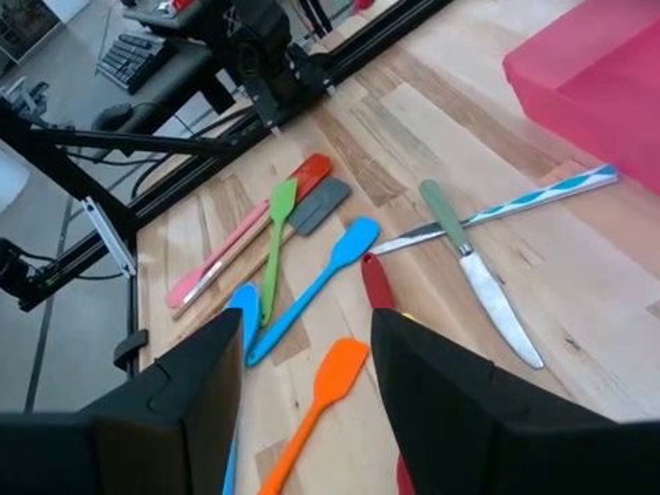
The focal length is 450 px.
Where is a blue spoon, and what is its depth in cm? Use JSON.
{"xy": [363, 233], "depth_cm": 49.4}
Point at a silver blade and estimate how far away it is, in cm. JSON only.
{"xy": [488, 290], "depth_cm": 37.9}
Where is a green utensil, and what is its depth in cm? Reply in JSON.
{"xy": [283, 197], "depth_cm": 59.5}
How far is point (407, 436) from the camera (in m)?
0.085
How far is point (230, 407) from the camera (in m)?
0.088
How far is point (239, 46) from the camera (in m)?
0.647
